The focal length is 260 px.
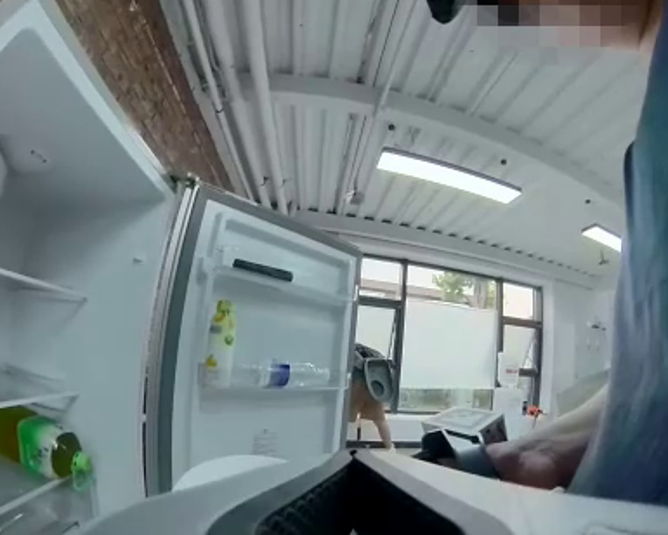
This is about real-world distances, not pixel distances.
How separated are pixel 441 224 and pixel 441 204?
1.497ft

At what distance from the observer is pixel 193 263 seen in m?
0.499

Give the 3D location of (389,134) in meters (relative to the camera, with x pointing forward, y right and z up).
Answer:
(2.047, 0.422, 1.080)

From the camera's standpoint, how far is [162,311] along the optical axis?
17.99 inches

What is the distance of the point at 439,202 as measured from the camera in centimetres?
277.7

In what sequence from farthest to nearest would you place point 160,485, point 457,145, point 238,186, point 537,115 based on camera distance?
1. point 238,186
2. point 457,145
3. point 537,115
4. point 160,485

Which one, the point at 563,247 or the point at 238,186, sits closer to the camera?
the point at 238,186

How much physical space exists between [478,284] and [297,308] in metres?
3.420

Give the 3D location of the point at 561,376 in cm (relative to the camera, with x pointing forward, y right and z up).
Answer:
(272.4, 325.4, -140.5)

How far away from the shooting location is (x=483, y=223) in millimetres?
2953

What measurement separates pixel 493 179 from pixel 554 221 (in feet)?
5.257

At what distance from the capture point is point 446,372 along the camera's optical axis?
2.967m

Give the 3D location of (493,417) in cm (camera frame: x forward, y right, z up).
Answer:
(19.6, 15.4, -13.9)

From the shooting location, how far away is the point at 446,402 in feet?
9.366

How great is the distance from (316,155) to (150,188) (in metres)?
2.188

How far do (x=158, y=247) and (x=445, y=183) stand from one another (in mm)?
1909

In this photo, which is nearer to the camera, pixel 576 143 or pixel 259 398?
pixel 259 398

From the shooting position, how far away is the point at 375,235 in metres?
3.274

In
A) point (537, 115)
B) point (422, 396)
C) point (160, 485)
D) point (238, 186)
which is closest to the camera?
point (160, 485)

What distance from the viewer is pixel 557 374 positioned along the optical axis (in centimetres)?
273.5

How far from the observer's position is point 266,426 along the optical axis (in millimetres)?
504

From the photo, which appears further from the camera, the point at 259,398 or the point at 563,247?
the point at 563,247

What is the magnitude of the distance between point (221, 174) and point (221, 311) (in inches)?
75.42
